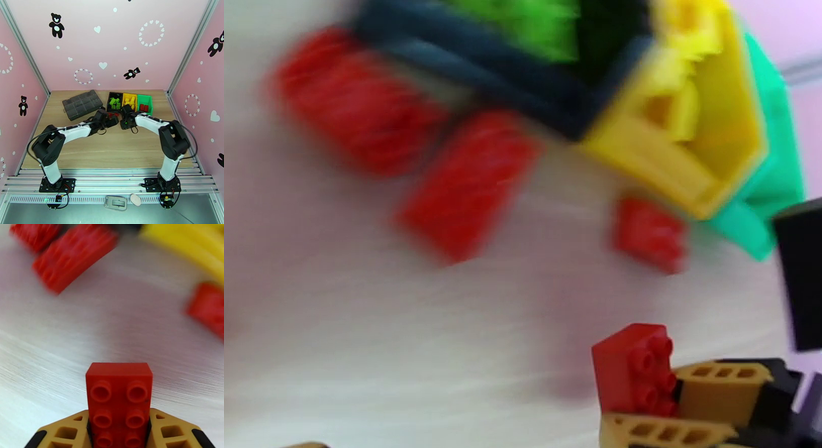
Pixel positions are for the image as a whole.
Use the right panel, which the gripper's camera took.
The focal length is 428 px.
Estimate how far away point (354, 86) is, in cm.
13.5
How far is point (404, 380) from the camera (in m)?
0.159
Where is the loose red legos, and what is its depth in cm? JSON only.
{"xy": [467, 185], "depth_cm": 16.2}
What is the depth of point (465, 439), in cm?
17.2
